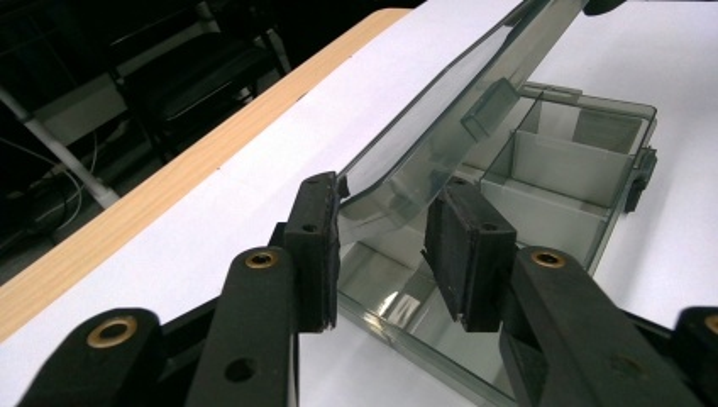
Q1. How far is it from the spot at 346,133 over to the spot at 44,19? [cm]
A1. My estimate is 133.0 centimetres.

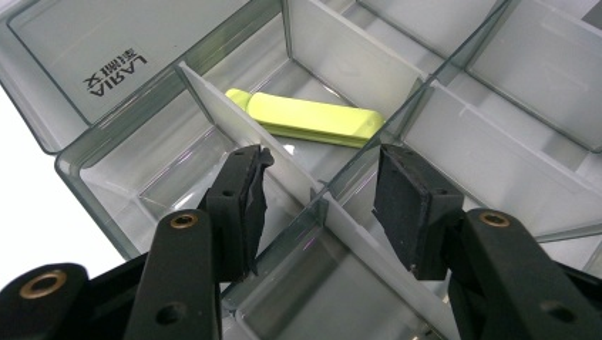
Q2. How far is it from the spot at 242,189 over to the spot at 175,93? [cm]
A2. My estimate is 5.9 centimetres.

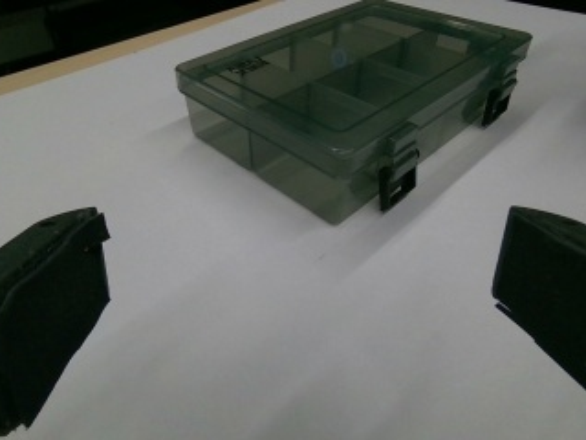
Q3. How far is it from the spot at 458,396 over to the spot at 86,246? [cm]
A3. My estimate is 13.2 centimetres.

